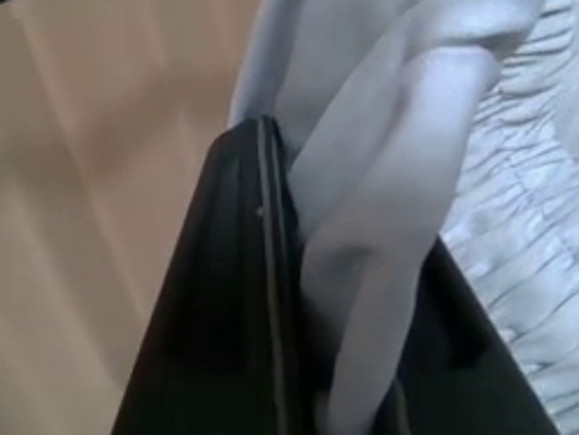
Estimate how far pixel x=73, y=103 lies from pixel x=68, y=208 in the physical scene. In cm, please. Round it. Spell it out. eleven centimetres
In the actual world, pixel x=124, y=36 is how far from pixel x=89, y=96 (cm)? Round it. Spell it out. seven centimetres
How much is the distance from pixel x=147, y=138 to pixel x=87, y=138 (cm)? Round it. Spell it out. six centimetres
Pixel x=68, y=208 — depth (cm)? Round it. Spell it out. seventy-seven centimetres
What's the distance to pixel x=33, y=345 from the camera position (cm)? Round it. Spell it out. eighty-two centimetres
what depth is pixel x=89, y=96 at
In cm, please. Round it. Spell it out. seventy-four centimetres
